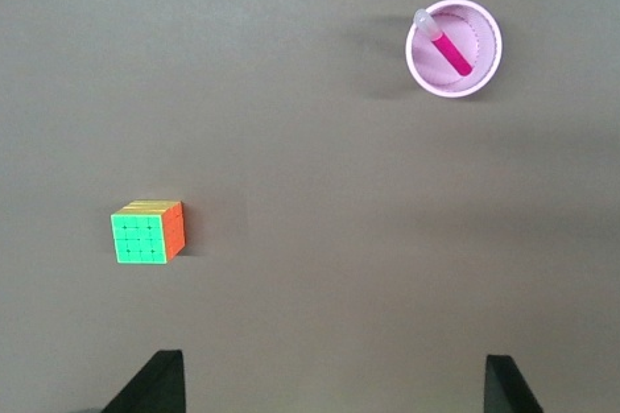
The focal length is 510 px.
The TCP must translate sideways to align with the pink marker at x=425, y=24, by 2.5 in to the right.
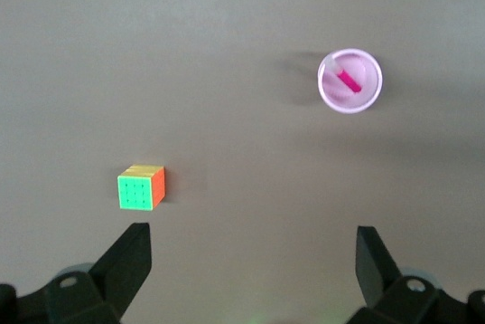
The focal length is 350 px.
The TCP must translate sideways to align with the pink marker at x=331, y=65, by 3.5 in to the right.
